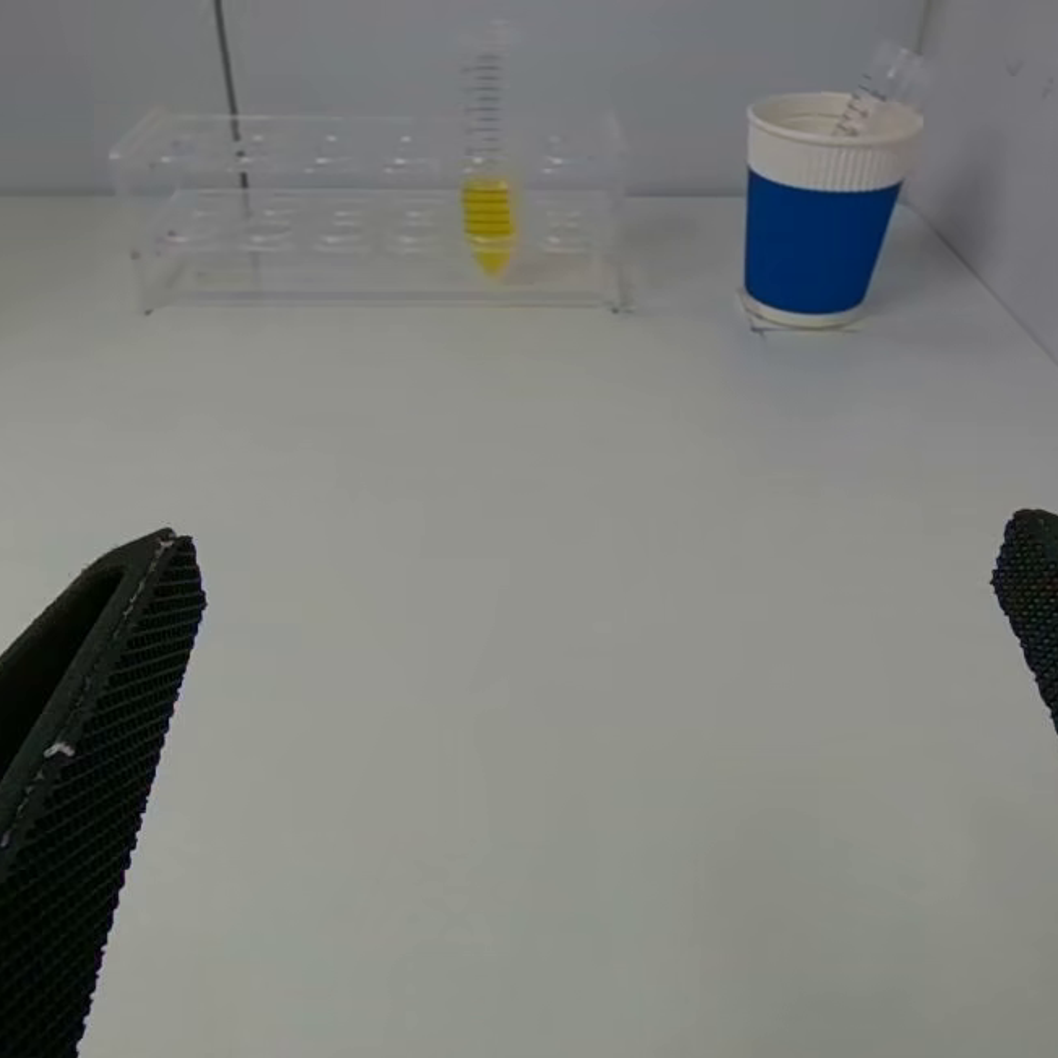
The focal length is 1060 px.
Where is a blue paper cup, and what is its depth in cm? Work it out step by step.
Pixel: (823, 176)
Edge pixels: (828, 326), (835, 93)
Span in the image = √((835 − 828)² + (326 − 93)²) = 233 px
Actual span ≈ 10.9 cm
Depth = focal length × actual span ÷ span in the image = 1060 × 10.9 ÷ 233 = 49.6 cm
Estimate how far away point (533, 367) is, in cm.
47.2
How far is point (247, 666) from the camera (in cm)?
31.7
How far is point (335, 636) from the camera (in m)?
0.328
